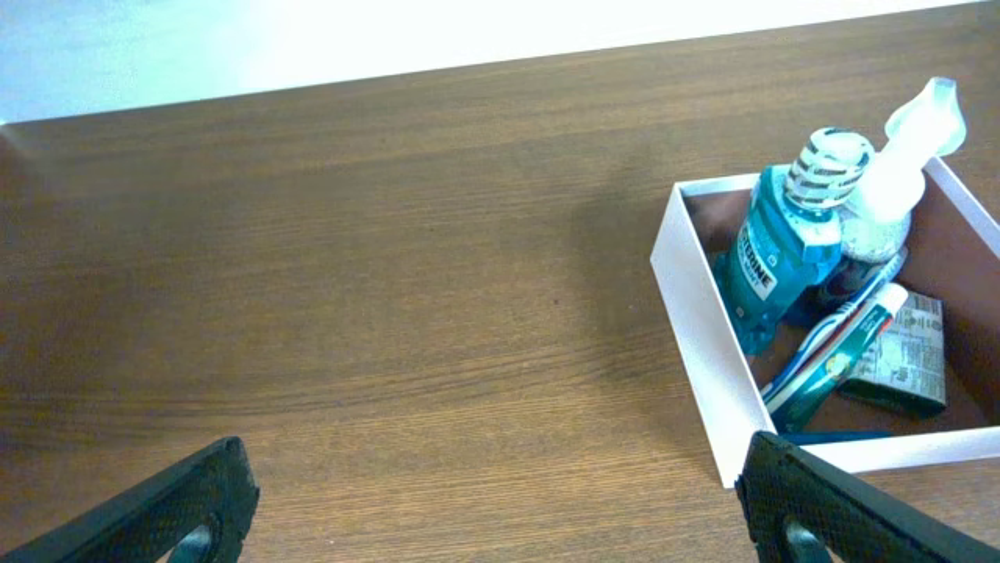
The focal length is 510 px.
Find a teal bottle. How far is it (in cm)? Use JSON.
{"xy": [783, 257], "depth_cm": 29.4}
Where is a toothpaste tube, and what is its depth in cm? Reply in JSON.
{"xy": [797, 399], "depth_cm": 33.7}
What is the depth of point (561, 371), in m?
0.39
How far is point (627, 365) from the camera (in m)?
0.38
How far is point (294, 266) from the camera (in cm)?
45.6
